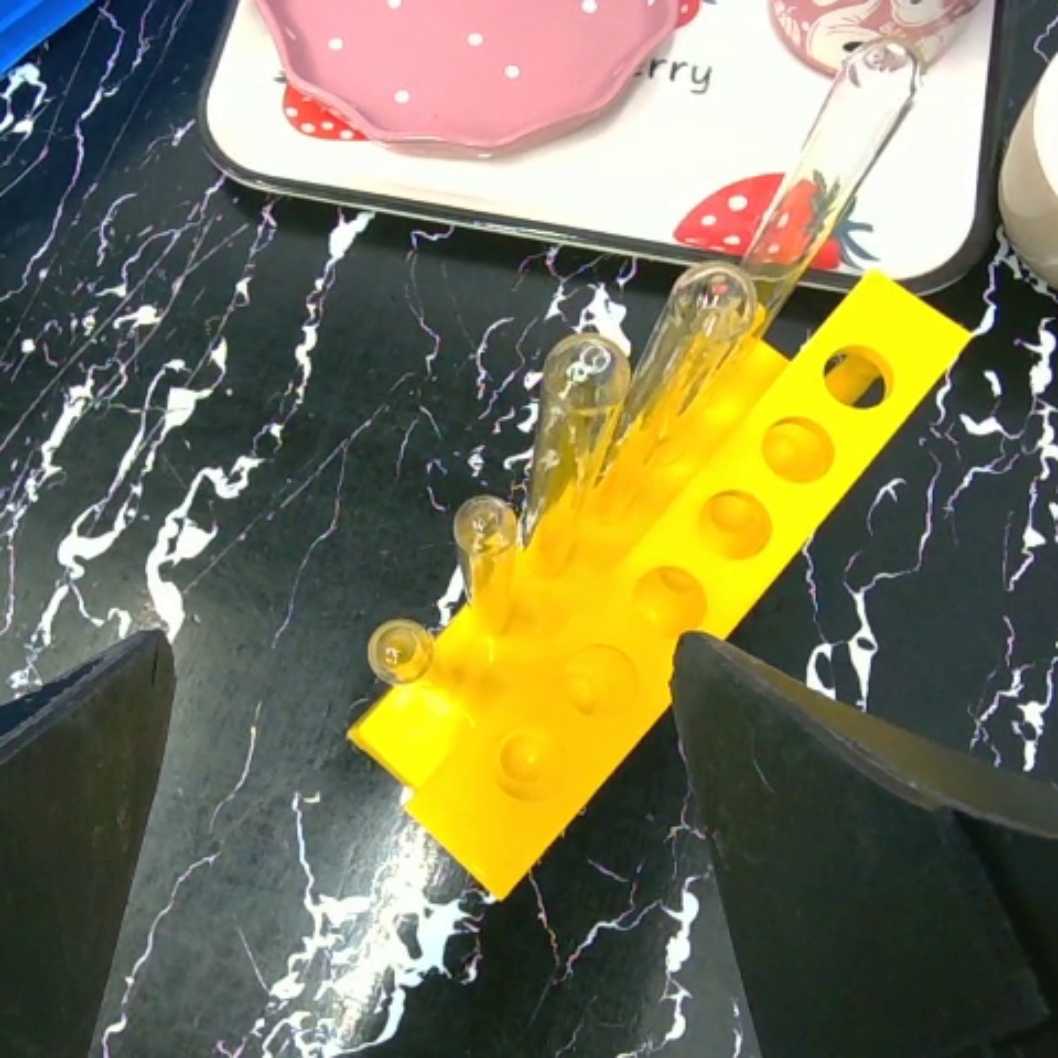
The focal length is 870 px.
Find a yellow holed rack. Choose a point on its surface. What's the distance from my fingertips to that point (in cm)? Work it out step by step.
Where the fingertips would meet: pixel (419, 651), depth ≈ 14.9 cm
Yellow holed rack: pixel (521, 717), depth ≈ 25.5 cm
Forward = object depth - fingertip depth = 25.5 - 14.9 = 10.6 cm
Right of the fingertips ≈ 2.9 cm
Down from the fingertips ≈ 3.3 cm
Total distance = sqrt(forward^2 + right^2 + down^2) = sqrt(10.6^2 + 2.9^2 + 3.3^2) = 11.5 cm
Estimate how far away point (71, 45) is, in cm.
43.0
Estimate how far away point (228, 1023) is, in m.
0.327
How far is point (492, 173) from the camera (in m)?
0.390
